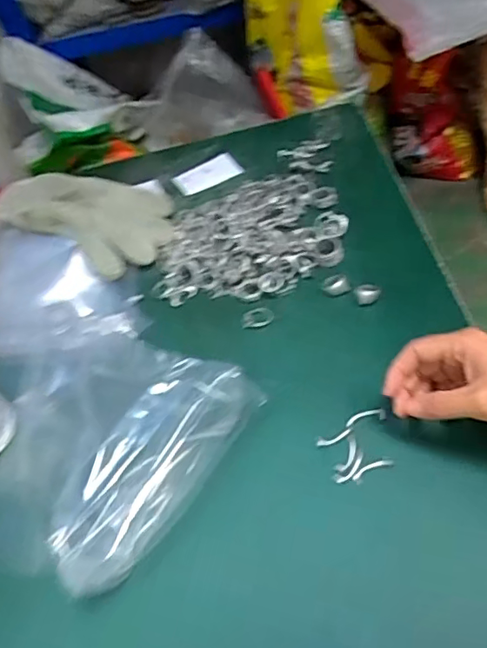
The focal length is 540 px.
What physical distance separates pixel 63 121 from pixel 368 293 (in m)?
1.171

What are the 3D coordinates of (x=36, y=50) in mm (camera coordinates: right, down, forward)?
(-567, -752, 1493)

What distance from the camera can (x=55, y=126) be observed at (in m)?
1.392

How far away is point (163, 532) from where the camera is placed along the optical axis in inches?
15.76

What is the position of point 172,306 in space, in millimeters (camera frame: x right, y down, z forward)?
(-71, -18, 551)

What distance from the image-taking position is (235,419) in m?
0.419

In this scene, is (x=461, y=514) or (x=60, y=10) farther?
(x=60, y=10)

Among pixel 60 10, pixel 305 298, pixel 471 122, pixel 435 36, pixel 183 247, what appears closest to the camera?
pixel 305 298

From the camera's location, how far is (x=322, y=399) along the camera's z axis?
1.478 ft

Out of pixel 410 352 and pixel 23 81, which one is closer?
pixel 410 352

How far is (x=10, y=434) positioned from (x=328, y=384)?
0.917 ft

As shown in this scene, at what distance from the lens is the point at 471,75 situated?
1.510m

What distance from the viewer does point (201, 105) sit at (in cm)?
151.2

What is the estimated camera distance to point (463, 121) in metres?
1.619

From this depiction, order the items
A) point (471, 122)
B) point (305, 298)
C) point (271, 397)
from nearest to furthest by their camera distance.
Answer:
point (271, 397) → point (305, 298) → point (471, 122)

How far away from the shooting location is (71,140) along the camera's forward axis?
1442 mm

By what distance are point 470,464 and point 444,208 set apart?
4.408ft

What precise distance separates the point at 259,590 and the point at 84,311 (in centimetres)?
32.8

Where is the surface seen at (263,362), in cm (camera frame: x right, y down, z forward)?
(1.8, 3.4, 48.4)

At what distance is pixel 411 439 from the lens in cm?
41.1

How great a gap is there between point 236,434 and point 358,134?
43.8 cm

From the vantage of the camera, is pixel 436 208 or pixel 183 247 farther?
pixel 436 208

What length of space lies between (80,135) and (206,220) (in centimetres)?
98.0
